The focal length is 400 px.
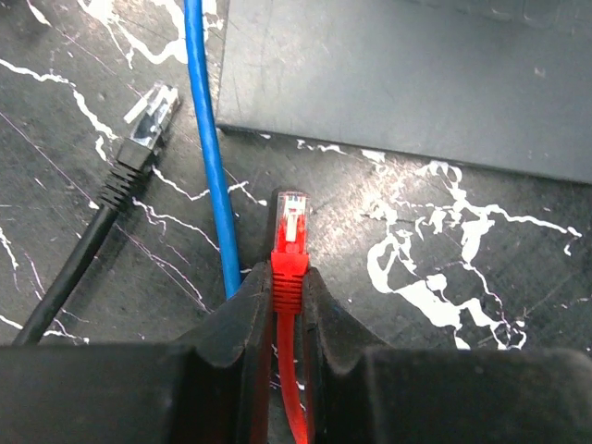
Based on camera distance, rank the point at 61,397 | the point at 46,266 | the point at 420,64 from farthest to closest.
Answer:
the point at 46,266
the point at 420,64
the point at 61,397

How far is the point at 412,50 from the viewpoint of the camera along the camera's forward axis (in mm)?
119

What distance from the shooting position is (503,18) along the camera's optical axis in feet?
0.396

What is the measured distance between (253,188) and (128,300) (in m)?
0.062

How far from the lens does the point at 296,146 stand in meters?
0.145

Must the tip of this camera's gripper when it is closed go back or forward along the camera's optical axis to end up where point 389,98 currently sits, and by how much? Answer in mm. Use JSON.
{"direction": "back", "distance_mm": 29}

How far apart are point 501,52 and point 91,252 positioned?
0.141 metres

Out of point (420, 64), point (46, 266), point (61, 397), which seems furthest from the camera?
point (46, 266)

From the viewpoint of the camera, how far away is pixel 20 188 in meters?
0.135

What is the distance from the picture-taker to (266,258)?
15.0 centimetres

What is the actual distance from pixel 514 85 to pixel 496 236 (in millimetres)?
61

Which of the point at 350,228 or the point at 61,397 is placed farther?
the point at 350,228

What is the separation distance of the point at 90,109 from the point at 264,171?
0.062 meters

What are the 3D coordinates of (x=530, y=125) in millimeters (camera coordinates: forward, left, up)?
(128, -75, 31)

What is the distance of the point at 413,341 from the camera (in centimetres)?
16.4

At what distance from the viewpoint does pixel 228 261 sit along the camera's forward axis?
0.142m

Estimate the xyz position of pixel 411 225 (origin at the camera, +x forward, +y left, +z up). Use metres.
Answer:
(0.155, -0.045, -0.001)

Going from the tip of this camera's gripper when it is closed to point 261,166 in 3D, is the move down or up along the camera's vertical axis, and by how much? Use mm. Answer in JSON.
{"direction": "up", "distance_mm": 39}

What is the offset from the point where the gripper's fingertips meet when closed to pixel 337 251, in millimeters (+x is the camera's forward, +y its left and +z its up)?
(4, -19, 8)

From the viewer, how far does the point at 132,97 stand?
0.135m

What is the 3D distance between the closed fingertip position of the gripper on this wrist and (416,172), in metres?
0.062

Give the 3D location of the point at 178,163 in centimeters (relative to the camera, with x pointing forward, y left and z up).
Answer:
(14.0, 4.1, 2.1)

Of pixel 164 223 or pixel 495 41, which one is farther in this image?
pixel 164 223

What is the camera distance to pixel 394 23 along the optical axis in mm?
117

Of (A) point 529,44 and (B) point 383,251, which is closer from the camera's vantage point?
(A) point 529,44

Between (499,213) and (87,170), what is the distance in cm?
15.5

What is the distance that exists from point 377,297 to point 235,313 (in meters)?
0.078
